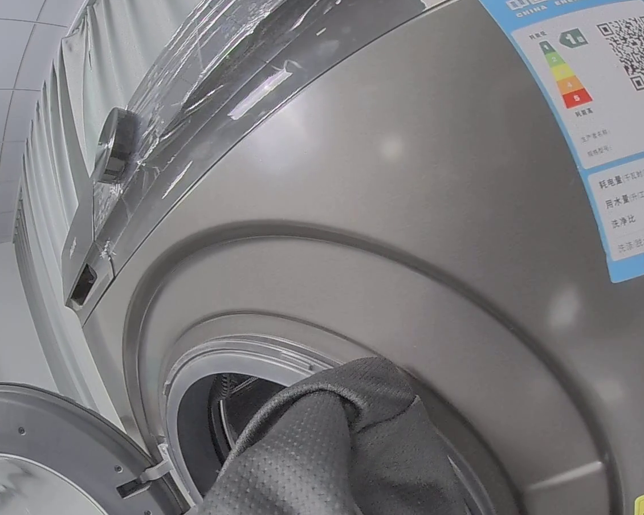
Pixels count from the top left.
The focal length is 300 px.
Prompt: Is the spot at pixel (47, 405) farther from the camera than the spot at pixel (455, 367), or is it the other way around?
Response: Looks like the spot at pixel (47, 405).

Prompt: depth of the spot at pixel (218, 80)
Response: The camera is 13.9 centimetres from the spot at pixel (218, 80).

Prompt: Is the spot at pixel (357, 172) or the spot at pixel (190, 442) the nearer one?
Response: It looks like the spot at pixel (357, 172) is nearer.

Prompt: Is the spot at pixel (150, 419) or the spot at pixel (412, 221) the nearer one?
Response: It looks like the spot at pixel (412, 221) is nearer.

